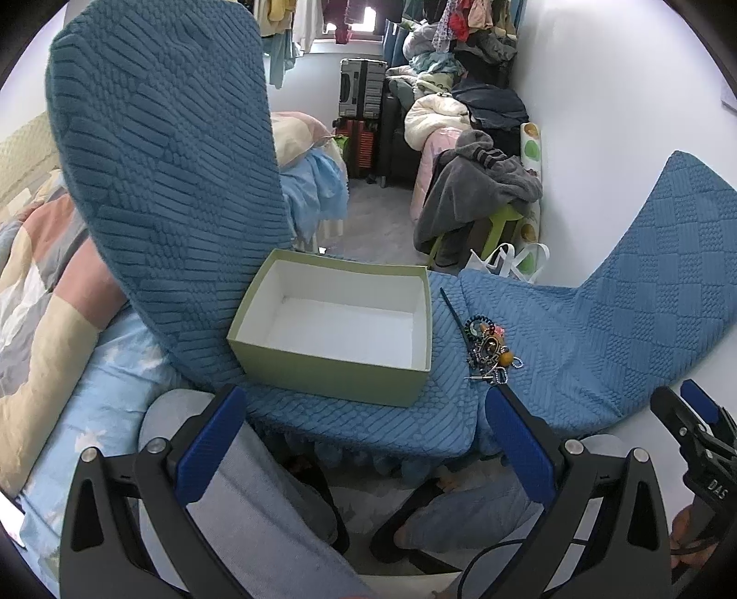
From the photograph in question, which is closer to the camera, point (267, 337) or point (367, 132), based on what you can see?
point (267, 337)

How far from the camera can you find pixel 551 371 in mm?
435

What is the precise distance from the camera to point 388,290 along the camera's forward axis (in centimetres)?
45.0

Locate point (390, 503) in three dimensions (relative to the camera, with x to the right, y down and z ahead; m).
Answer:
(0.067, 0.521, 0.603)

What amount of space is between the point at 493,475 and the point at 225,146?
0.964m

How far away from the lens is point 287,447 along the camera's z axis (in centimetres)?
45.4

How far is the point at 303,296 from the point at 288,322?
0.190 ft

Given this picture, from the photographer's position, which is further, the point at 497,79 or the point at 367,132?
the point at 367,132

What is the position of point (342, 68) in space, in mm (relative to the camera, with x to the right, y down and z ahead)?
(-133, -1357, 1206)

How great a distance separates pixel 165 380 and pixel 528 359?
56.2cm

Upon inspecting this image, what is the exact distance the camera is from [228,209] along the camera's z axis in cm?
32.4

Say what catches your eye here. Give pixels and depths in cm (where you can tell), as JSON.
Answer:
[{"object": "bed", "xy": [50, 322]}, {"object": "blue textured cover", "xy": [378, 419], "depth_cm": 36.1}, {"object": "pale green box", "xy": [322, 371], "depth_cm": 32.2}]

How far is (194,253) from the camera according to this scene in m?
0.267

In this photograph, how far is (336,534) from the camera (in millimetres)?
479

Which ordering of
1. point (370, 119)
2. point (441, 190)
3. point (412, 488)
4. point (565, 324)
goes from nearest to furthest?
point (565, 324), point (412, 488), point (441, 190), point (370, 119)

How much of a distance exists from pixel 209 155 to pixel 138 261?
0.158 metres

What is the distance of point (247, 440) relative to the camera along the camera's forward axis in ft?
0.841

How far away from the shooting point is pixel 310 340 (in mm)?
443
